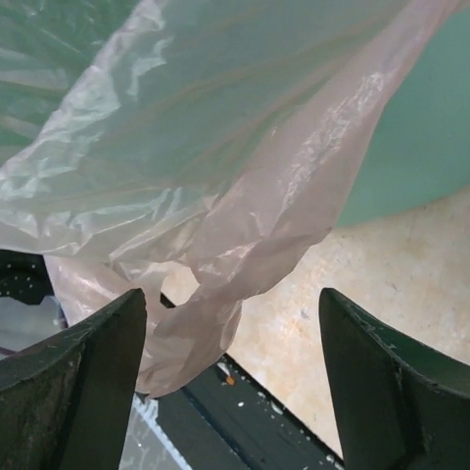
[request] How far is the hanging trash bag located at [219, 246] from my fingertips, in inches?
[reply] 1.0 inches
